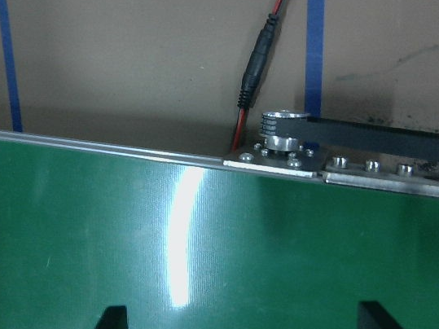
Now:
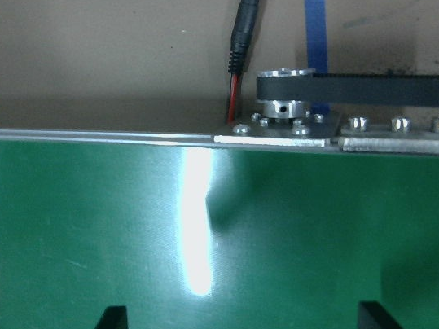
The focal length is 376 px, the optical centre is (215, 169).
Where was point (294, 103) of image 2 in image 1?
[290, 139]
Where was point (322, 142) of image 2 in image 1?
[311, 174]
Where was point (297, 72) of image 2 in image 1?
[296, 115]
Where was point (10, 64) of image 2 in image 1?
[44, 78]
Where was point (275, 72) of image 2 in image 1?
[278, 113]
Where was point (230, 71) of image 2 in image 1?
[238, 105]
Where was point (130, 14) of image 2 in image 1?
[157, 48]
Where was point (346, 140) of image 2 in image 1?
[329, 174]
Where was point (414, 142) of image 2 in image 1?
[381, 181]
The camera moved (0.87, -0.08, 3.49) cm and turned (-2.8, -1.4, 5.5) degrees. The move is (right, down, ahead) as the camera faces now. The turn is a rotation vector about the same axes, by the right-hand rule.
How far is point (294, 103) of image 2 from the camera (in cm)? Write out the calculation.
Same point in image 1: (290, 139)
Lens distortion: small
Corrected for the turn = (290, 139) rotated by (2.8, 1.4, -5.5) degrees = (296, 113)
Disparity in y = 113 − 103 = 10 px
Pixels from centre = 113 − 169 = -56 px
Depth = (focal length × move down − pixels from centre × move ahead) / disparity = (376 × (-0.08) − (-56) × 3.49) / 10 = (-30.08 − (-195.44)) / 10 = 165.36 / 10 = 16.5 cm
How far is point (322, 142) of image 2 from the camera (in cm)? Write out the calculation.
Same point in image 1: (311, 174)
Lens distortion: small
Corrected for the turn = (311, 174) rotated by (2.8, 1.4, -5.5) degrees = (320, 146)
Disparity in y = 146 − 142 = 4 px, too small to triangulate
Estimated depth ≈ 14.4 cm
